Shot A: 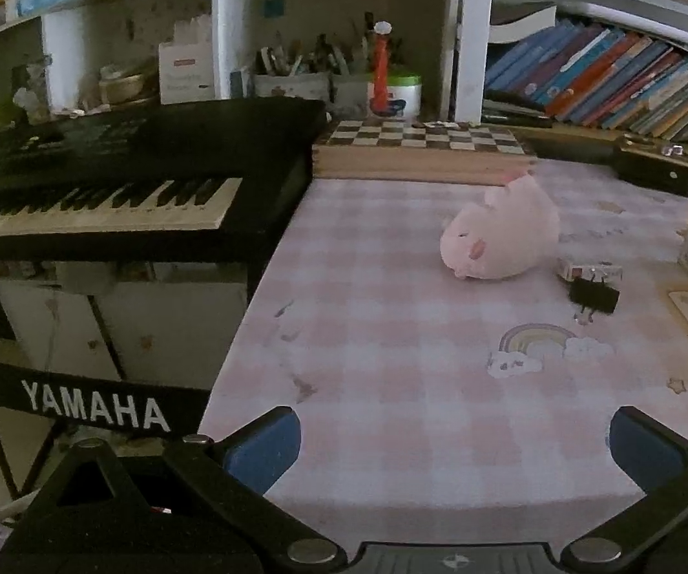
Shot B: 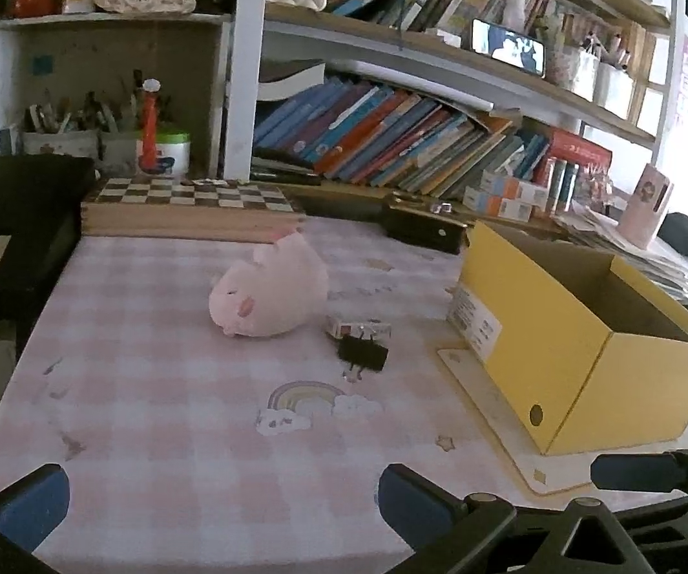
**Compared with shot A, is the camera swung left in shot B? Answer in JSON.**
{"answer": "no"}

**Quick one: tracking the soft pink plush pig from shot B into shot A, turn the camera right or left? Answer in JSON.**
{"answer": "right"}

